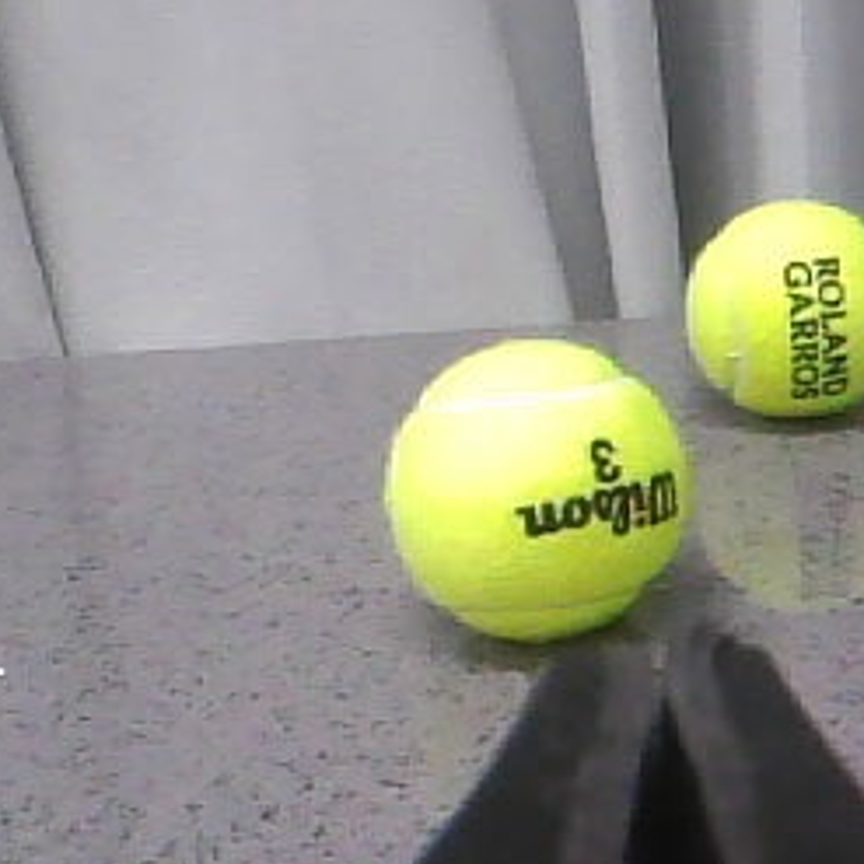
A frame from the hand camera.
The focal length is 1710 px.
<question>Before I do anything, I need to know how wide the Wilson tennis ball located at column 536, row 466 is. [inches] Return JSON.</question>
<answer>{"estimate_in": 2.6}</answer>
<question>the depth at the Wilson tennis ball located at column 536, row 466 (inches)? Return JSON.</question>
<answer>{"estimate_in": 14.2}</answer>
